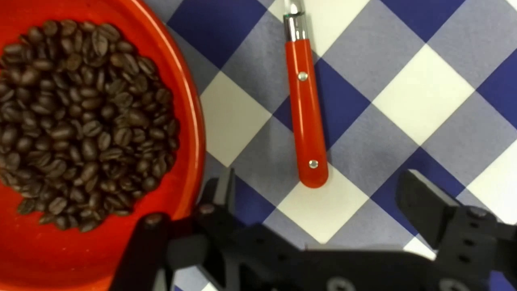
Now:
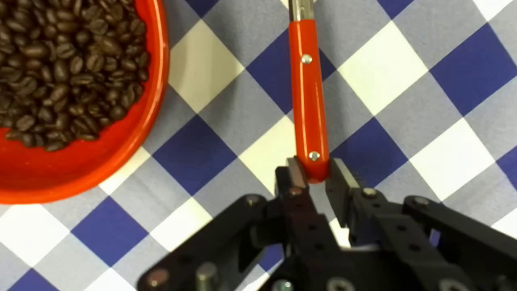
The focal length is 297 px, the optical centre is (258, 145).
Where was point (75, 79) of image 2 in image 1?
[104, 155]
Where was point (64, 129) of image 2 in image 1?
[97, 208]
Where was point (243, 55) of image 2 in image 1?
[268, 102]
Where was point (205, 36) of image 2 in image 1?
[227, 87]
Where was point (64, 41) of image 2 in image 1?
[90, 119]
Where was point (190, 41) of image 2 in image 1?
[212, 93]
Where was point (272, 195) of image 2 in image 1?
[319, 243]
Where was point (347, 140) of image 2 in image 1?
[393, 174]
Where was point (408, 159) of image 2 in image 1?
[465, 186]
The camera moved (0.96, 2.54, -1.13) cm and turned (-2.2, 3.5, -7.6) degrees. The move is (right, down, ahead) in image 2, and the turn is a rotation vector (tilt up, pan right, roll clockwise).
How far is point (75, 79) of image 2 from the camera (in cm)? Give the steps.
Same point in image 1: (104, 155)
Lens distortion: small
With the camera's turn undone = (104, 155) rotated by (2.2, -3.5, 7.6) degrees = (81, 121)
Parallax in y = 121 - 79 = 42 px
Pixels from centre = 121 - 145 = -24 px
Depth = (focal length * move down - pixels from centre * move ahead) / parallax = (297 * 2.54 - (-24) * (-1.13)) / 42 = (754.38 - 27.12) / 42 = 727.26 / 42 = 17.3 cm
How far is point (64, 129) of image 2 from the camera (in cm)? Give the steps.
Same point in image 1: (97, 208)
Lens distortion: small
With the camera's turn undone = (97, 208) rotated by (2.2, -3.5, 7.6) degrees = (67, 175)
Parallax in y = 175 - 129 = 46 px
Pixels from centre = 175 - 145 = 30 px
Depth = (focal length * move down - pixels from centre * move ahead) / parallax = (297 * 2.54 - 30 * (-1.13)) / 46 = (754.38 - (-33.9)) / 46 = 788.28 / 46 = 17.1 cm
